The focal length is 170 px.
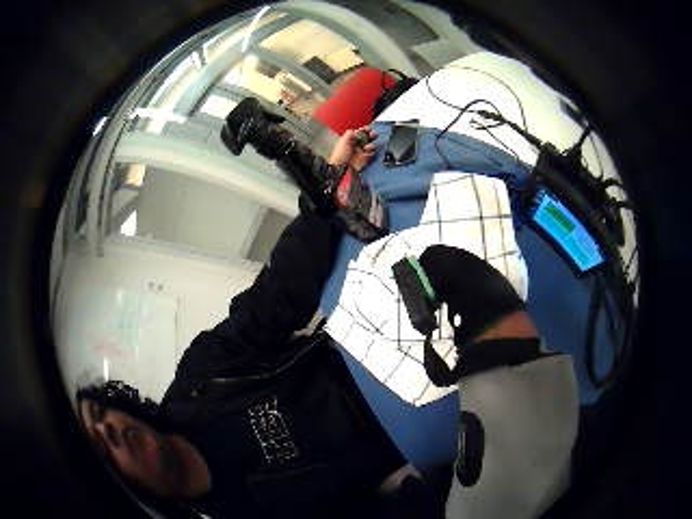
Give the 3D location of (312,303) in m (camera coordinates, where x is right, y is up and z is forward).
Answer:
(-0.075, -0.018, 0.368)

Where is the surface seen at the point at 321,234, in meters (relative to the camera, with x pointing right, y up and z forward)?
(-0.051, 0.127, 0.326)

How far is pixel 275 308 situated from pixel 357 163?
391 millimetres

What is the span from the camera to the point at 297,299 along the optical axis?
1.144 ft

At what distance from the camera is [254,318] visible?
327 millimetres

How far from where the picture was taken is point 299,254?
0.327 meters

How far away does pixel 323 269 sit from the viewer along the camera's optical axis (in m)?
0.348

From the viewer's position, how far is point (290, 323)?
1.183ft

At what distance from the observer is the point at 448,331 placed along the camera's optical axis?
184 millimetres

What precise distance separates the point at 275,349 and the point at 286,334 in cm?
4.4

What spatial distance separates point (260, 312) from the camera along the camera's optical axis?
1.088ft

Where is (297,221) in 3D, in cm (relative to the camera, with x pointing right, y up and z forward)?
(-10.4, 15.9, 32.6)

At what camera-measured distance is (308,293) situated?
352mm

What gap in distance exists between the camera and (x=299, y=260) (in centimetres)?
32.9
